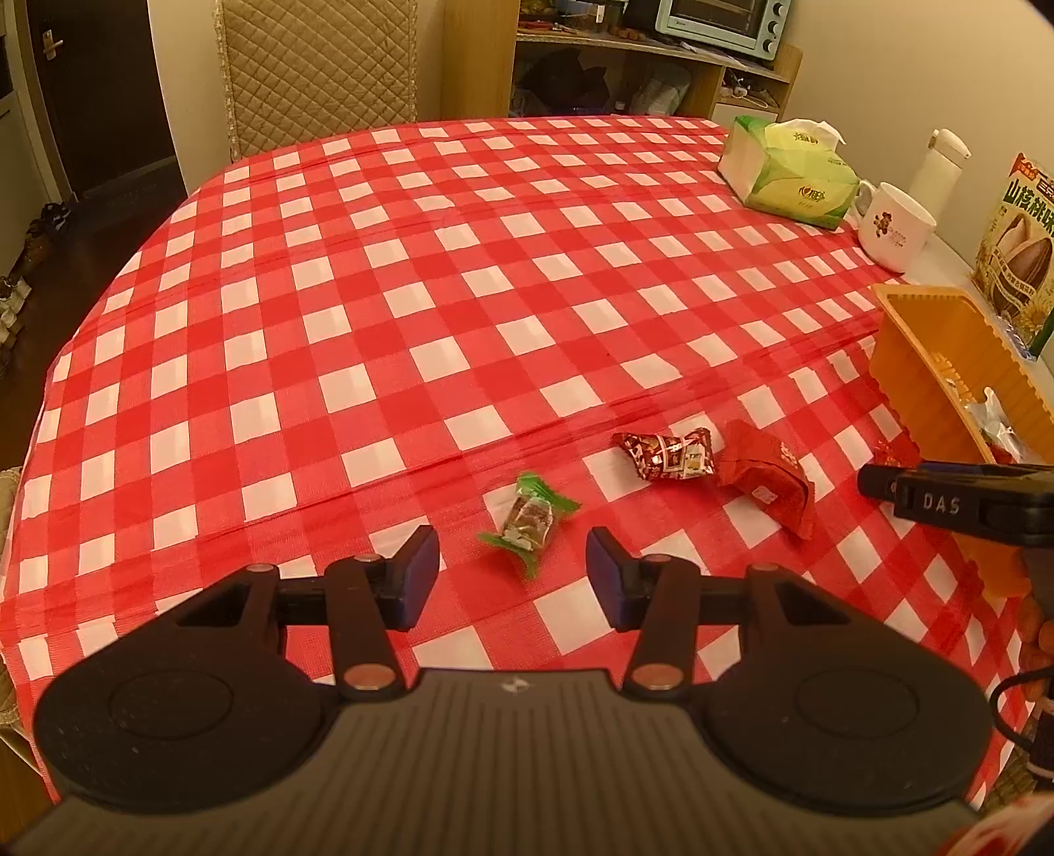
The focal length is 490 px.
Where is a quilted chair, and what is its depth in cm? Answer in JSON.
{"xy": [319, 72], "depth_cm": 78.8}
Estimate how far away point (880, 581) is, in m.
0.214
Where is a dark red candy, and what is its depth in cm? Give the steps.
Location: (666, 454)
Edges: (663, 435), (666, 479)
Size in pixels = √((666 - 663)² + (479 - 435)²) = 44 px
True size ≈ 2.2 cm
Depth = focal length · true size / size in pixels = 490 · 2.2 / 44 = 24.5 cm
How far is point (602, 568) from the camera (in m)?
0.119
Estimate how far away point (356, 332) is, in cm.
28.7
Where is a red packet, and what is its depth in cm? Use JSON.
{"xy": [767, 477], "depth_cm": 22.4}
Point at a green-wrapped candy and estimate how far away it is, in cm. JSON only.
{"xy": [527, 520], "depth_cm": 21.2}
